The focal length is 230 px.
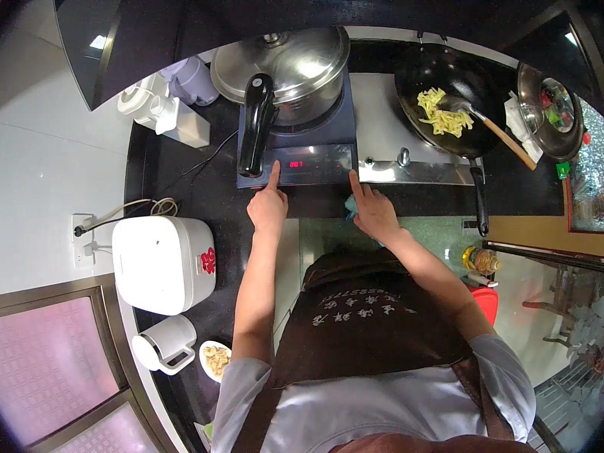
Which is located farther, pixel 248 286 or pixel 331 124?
pixel 331 124

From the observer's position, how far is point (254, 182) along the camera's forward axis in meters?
0.573

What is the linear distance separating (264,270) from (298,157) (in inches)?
10.98

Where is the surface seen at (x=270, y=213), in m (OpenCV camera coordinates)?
(-0.063, -0.025, 0.458)

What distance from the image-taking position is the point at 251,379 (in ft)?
0.890

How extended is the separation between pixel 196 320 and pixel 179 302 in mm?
287

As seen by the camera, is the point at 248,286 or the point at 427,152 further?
the point at 427,152

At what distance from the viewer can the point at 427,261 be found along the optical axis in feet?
1.280

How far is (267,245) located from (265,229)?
3.2cm

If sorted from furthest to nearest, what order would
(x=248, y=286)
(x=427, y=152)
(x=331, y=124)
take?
(x=427, y=152), (x=331, y=124), (x=248, y=286)

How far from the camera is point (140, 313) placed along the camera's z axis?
70.2cm

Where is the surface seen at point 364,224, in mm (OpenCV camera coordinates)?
(128, -4, 468)

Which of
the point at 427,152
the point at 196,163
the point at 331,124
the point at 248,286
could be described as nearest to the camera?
the point at 248,286

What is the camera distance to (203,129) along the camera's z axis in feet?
2.269

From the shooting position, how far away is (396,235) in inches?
16.77

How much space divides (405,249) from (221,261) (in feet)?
1.871

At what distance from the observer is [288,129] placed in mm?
548

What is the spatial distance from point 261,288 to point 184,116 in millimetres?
594

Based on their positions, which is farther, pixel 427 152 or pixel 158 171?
pixel 158 171

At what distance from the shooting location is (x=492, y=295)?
987 millimetres

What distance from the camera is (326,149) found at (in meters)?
0.527

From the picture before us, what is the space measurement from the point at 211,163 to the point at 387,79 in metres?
0.681

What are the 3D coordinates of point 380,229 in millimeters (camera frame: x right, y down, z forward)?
(154, 7, 440)
